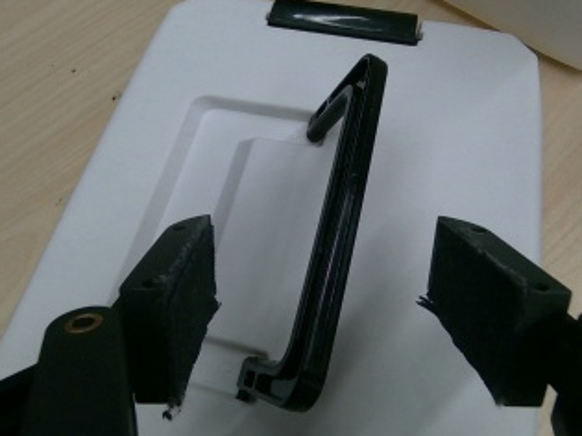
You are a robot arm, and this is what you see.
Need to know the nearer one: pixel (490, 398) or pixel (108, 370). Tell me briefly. Looking at pixel (490, 398) and pixel (108, 370), what sits nearer the lens is pixel (108, 370).
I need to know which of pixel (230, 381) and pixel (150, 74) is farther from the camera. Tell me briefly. Between pixel (150, 74) and pixel (230, 381), the one that lies farther from the camera is pixel (150, 74).
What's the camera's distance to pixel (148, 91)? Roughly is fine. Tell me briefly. In camera coordinates, pixel (148, 91) has a depth of 7 inches.
